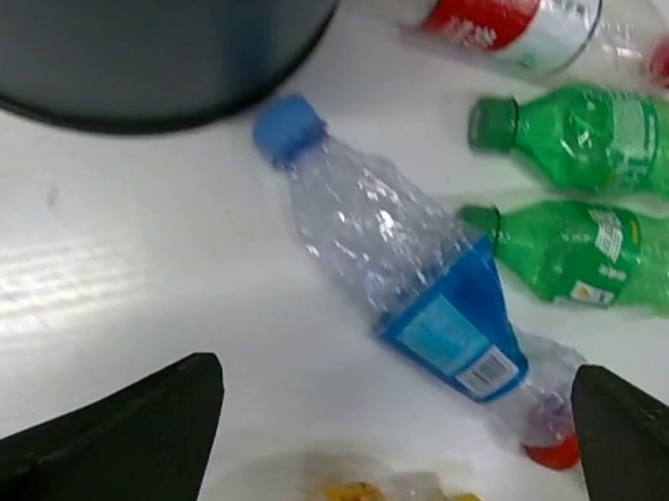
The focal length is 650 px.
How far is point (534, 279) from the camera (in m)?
0.360
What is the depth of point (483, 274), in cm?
31.1
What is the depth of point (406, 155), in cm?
35.5
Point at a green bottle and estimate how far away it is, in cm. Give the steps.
Position in the image: (602, 256)
Edge pixels: (588, 302), (600, 206)
Span in pixels = sqrt((600 - 588)^2 + (302 - 206)^2) = 97 px
True span ≈ 5.3 cm
Depth = focal length * true span / span in pixels = 650 * 5.3 / 97 = 35.5 cm
